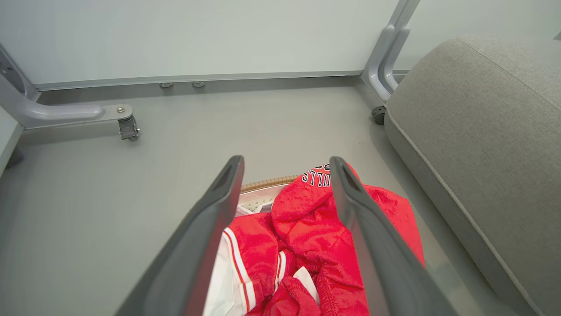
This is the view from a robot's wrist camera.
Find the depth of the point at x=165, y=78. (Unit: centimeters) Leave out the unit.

60.3

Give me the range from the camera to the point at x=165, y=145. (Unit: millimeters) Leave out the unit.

562

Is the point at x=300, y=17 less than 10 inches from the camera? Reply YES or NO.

NO

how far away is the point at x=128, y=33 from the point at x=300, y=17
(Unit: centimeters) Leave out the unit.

43.4

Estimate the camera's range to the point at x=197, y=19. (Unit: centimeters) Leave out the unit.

50.3

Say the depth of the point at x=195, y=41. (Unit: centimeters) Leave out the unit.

54.2

